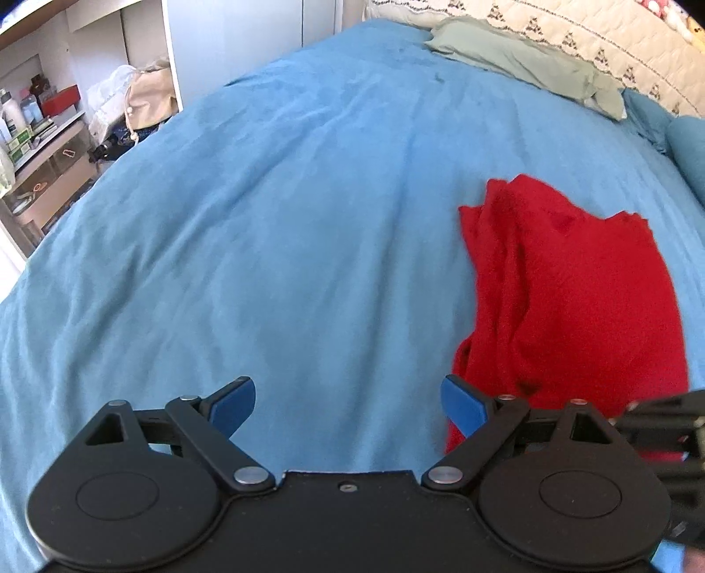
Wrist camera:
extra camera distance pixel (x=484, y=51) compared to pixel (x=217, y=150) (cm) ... 36.8
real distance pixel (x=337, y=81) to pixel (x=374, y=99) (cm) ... 8.9
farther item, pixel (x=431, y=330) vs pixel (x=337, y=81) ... pixel (x=337, y=81)
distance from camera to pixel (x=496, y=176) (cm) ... 32.4
